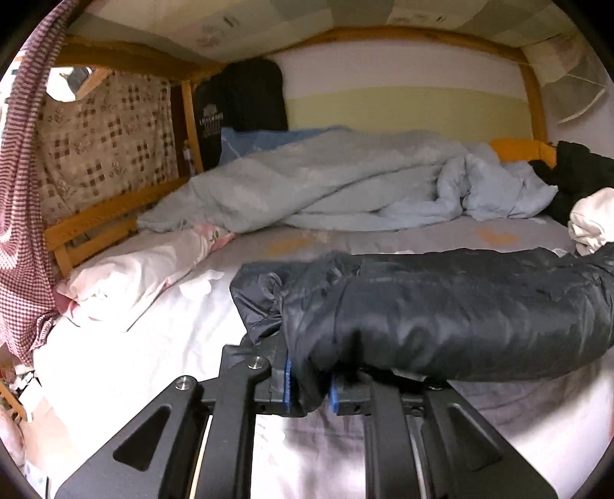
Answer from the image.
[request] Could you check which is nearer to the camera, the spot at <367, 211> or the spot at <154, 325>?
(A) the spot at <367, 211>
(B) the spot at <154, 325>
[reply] (B)
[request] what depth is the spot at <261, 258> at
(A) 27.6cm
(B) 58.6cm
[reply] (B)
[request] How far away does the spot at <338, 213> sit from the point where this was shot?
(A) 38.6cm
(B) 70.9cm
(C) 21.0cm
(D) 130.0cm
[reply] (B)
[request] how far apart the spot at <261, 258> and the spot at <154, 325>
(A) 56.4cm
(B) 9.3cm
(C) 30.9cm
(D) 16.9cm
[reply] (C)
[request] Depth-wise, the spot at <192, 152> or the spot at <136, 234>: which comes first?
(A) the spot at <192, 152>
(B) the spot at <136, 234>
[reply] (B)
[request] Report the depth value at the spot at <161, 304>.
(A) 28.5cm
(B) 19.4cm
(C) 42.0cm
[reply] (C)
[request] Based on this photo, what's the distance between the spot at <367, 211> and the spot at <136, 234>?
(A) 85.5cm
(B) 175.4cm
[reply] (A)
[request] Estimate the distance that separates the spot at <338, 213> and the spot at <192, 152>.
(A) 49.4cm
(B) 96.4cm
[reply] (B)
